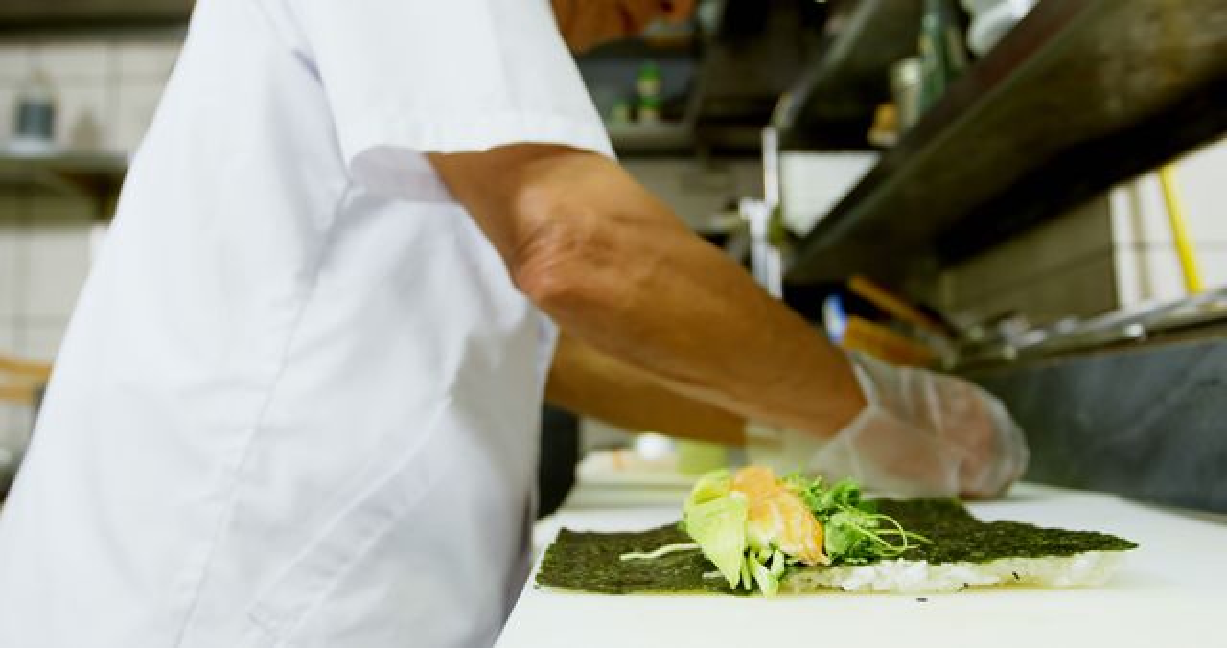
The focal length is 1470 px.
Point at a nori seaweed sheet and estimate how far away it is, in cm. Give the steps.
Location: (687, 570)
Opposite edges: (537, 576), (1135, 547)
Size in the image = √((1135 − 537)² + (576 − 547)²) = 599 px
Real size ≈ 23.6 cm
Distance = focal length × real size / size in the image = 1470 × 23.6 / 599 = 57.9 cm
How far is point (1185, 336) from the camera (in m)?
0.784
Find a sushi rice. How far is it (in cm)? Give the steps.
Location: (957, 576)
Opposite edges: (781, 583), (1118, 568)
Size in the image = √((1118 − 781)² + (583 − 568)²) = 337 px
Real size ≈ 12.5 cm
Distance = focal length × real size / size in the image = 1470 × 12.5 / 337 = 54.5 cm
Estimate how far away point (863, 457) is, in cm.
81.8
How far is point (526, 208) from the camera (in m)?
0.664
